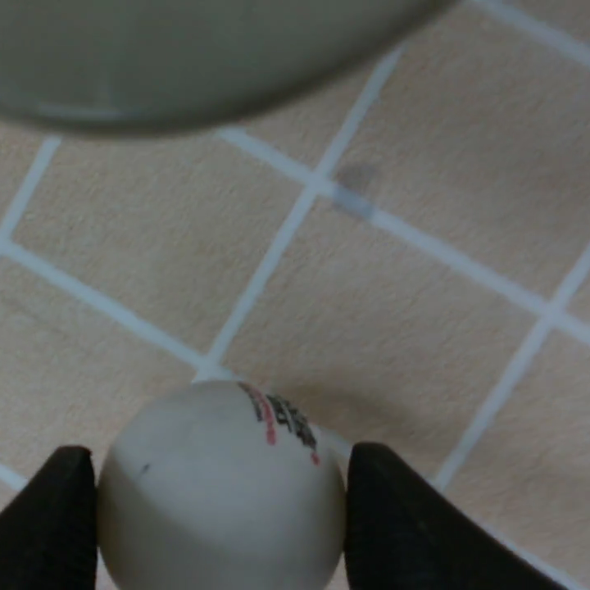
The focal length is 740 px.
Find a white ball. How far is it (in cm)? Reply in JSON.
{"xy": [220, 482], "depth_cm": 10.4}
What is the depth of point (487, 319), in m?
0.13
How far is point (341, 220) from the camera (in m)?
0.14
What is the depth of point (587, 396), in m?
0.13
